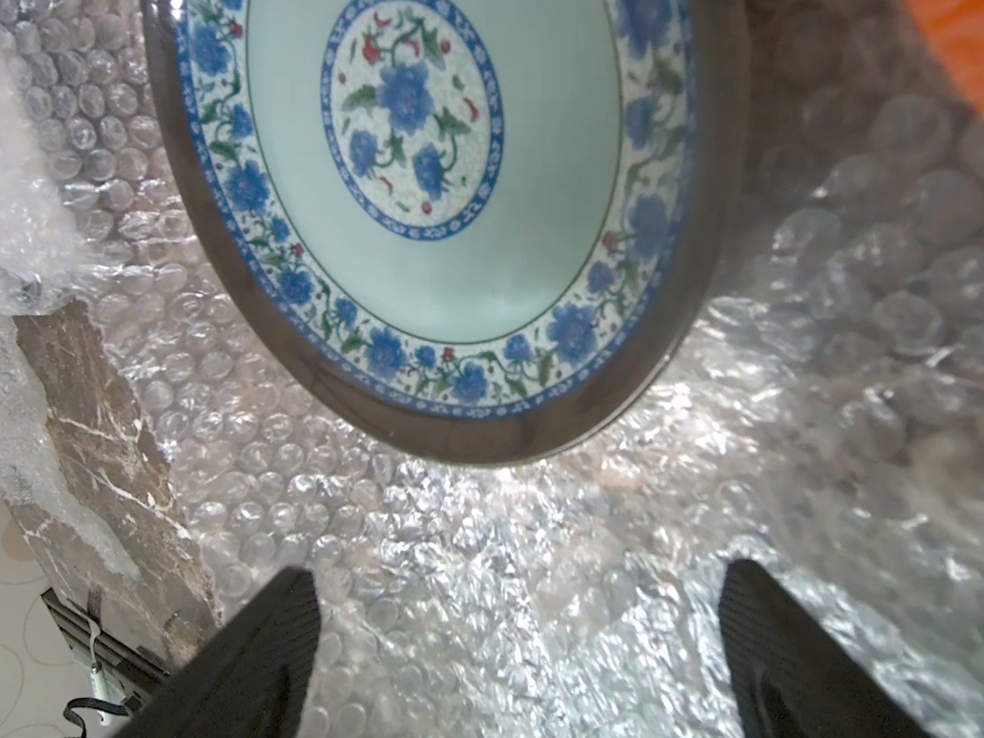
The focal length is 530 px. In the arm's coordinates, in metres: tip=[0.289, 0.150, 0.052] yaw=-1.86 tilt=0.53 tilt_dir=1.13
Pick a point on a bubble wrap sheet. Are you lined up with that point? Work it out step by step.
Bubble wrap sheet: pixel (956, 410)
Where the gripper would land: (611, 448)
Offset right in the image ~ 0.061 m
Offset up in the image ~ 0.032 m
Image right, in the arm's axes = (cos(yaw), sin(yaw)) = (cos(-1.86), sin(-1.86)) = (-0.285, -0.958)
Image up, in the arm's axes = (-sin(yaw), cos(yaw)) = (0.958, -0.285)
Move = offset right * image right + offset up * image up = 0.061 * (-0.285, -0.958) + 0.032 * (0.958, -0.285) = (0.013, -0.068) m
Target = tip + move = (0.289, 0.150) + (0.013, -0.068) = (0.302, 0.082) m
Length of the move = sqrt(0.013**2 + (-0.068)**2) = 0.069 m
Lined up (within 0.02 m)? 0.069 >= 0.02, so no
